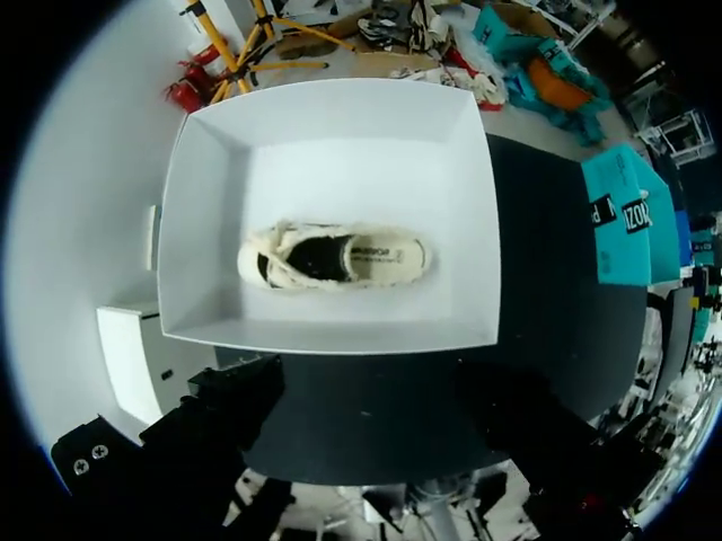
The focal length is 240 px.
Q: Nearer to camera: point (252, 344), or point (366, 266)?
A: Point (252, 344)
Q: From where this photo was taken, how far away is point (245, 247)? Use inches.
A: 11.6 inches
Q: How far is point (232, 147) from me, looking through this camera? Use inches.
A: 12.6 inches
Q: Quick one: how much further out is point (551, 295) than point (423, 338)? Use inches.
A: 4.1 inches
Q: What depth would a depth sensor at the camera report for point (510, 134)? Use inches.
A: 44.3 inches
